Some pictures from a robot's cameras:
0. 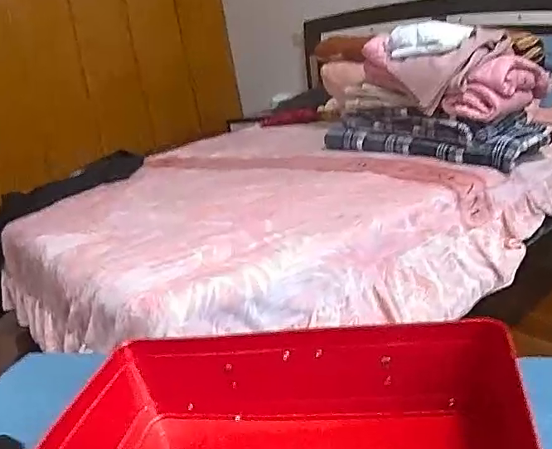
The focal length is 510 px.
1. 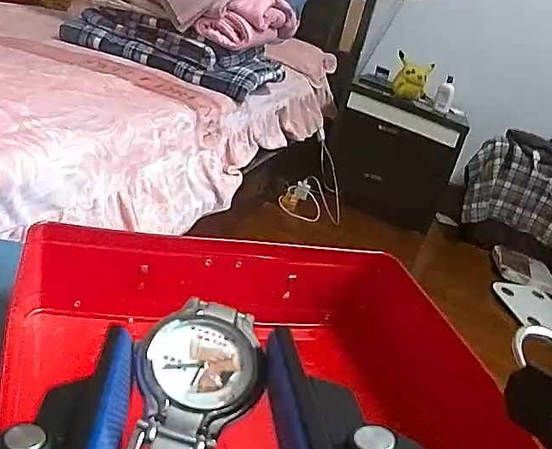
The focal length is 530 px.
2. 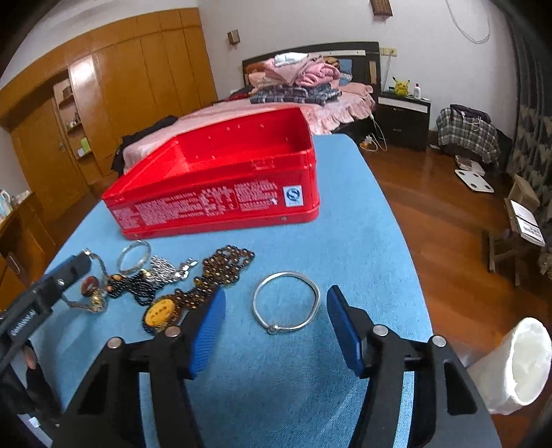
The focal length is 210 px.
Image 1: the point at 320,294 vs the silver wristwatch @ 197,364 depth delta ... 26.2 centimetres
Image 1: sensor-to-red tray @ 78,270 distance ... 30.3 centimetres
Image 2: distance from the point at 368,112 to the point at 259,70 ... 104.1 centimetres
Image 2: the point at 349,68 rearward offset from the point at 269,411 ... 144.3 centimetres
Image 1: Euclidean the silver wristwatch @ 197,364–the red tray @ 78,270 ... 21.9 centimetres
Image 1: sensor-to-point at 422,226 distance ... 204.0 centimetres
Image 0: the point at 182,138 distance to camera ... 360.9 centimetres
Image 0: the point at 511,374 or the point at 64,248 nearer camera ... The point at 511,374
